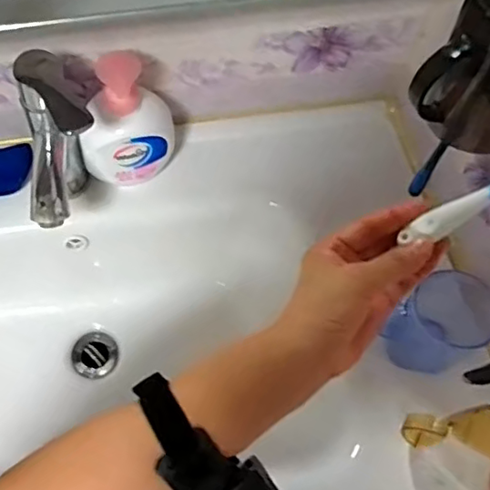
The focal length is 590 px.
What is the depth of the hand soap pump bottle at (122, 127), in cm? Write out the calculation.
Opposite edges: (127, 51), (127, 186)
Physical span ≈ 14.1 cm
Span in the image = 186 − 51 = 135 px
Distance from the camera = focal length × physical span ÷ span in the image = 590 × 14.1 ÷ 135 = 61.6 cm
